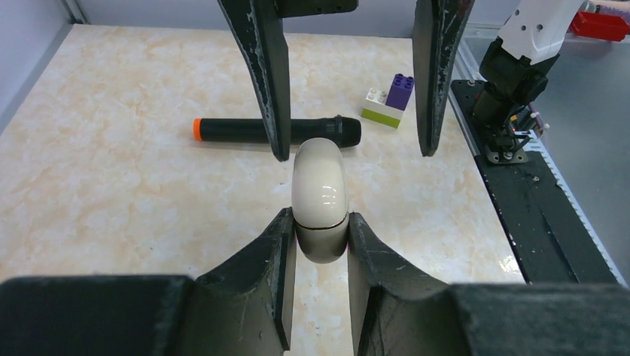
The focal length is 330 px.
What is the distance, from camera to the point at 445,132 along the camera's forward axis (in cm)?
54.1

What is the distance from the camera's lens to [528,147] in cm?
52.7

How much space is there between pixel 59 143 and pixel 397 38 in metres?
0.64

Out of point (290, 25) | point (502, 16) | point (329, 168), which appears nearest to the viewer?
point (329, 168)

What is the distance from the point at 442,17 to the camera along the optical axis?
11.0 centimetres

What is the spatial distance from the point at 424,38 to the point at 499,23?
2.641ft

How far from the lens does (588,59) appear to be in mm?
692

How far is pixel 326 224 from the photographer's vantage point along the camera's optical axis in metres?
0.12

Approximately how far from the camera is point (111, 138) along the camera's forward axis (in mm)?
481

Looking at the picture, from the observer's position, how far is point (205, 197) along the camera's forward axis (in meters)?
0.44

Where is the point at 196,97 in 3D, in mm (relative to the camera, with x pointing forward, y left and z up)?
(544, 198, 134)

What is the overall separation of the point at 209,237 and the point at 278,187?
0.11 meters

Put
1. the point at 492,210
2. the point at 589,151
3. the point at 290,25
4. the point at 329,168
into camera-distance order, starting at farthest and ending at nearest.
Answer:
1. the point at 290,25
2. the point at 589,151
3. the point at 492,210
4. the point at 329,168

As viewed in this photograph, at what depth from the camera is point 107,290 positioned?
0.04 m

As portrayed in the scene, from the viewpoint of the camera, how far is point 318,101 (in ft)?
1.84

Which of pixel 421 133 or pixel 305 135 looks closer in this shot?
pixel 421 133

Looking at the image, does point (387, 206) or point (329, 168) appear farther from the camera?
point (387, 206)

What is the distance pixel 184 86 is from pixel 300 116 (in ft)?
0.68

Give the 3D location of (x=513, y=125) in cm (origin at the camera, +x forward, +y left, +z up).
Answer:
(56.4, -35.2, 9.3)

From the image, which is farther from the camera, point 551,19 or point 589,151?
point 589,151

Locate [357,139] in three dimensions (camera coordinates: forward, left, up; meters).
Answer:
(0.479, -0.062, 0.057)

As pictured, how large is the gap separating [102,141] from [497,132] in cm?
61.3

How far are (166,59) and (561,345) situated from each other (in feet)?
2.22
